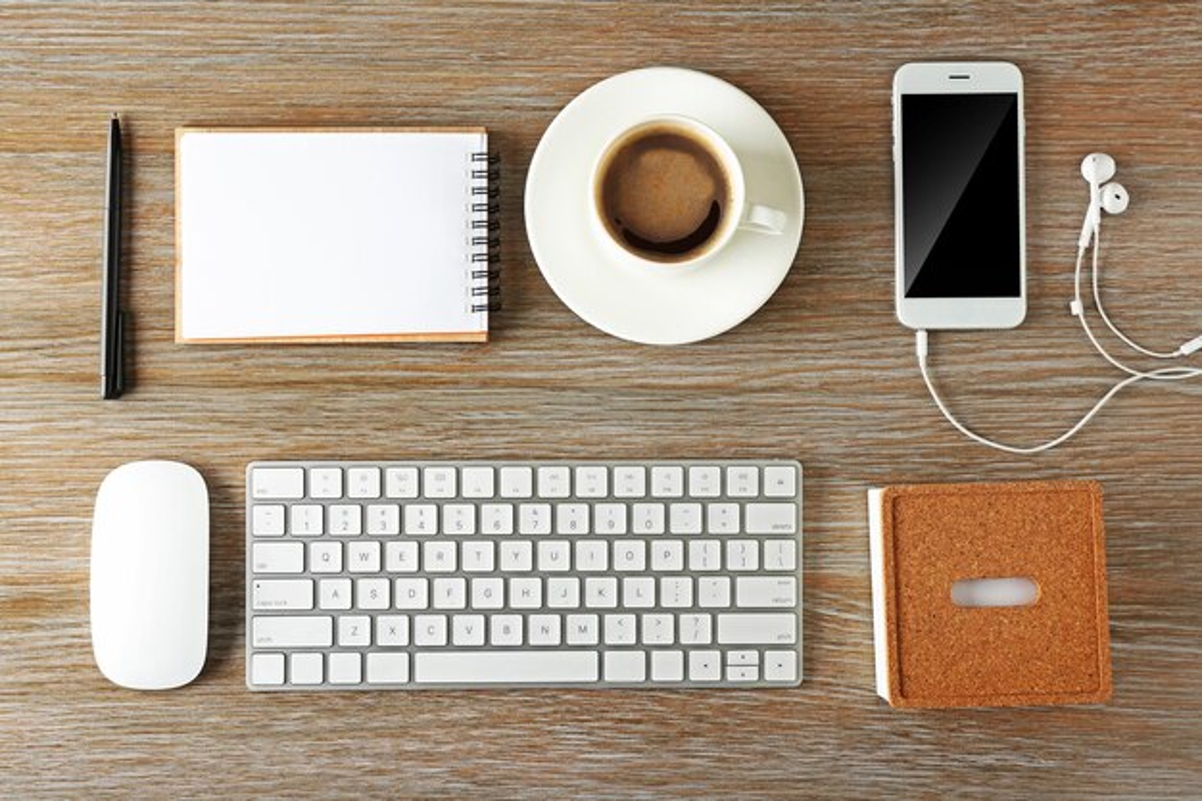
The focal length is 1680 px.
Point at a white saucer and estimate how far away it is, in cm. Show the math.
Pixel: (663, 287)
Endpoints: (607, 79), (709, 337)
Apparent span = √((709 − 607)² + (337 − 79)²) = 277 px
Real span ≈ 13.9 cm
Distance = focal length × real span ÷ apparent span = 1680 × 13.9 ÷ 277 = 84.3 cm
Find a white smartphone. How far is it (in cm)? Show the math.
Pixel: (959, 194)
Endpoints: (957, 64), (962, 327)
Apparent span = √((962 − 957)² + (327 − 64)²) = 263 px
Real span ≈ 13.4 cm
Distance = focal length × real span ÷ apparent span = 1680 × 13.4 ÷ 263 = 85.6 cm
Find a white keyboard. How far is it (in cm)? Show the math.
Pixel: (523, 573)
Endpoints: (246, 577), (799, 573)
Apparent span = √((799 − 246)² + (577 − 573)²) = 553 px
Real span ≈ 28.2 cm
Distance = focal length × real span ÷ apparent span = 1680 × 28.2 ÷ 553 = 85.7 cm
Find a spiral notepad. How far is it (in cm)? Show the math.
Pixel: (336, 237)
Endpoints: (175, 237), (498, 229)
Apparent span = √((498 − 175)² + (237 − 229)²) = 323 px
Real span ≈ 16.4 cm
Distance = focal length × real span ÷ apparent span = 1680 × 16.4 ÷ 323 = 85.3 cm
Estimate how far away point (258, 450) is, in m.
0.86
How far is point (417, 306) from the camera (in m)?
0.86
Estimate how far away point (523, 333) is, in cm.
86.6
